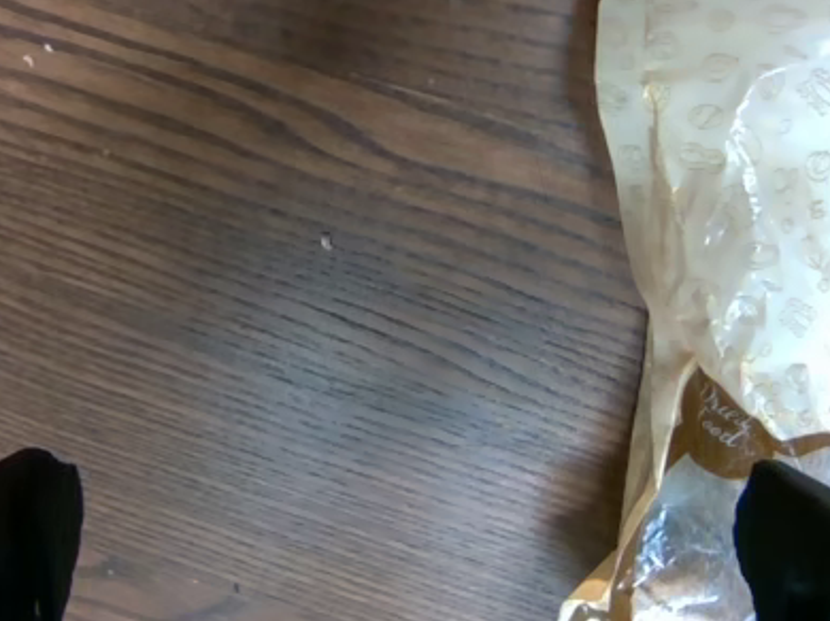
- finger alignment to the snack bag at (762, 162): right: 63 mm, up: 34 mm
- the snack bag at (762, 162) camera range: 118 mm
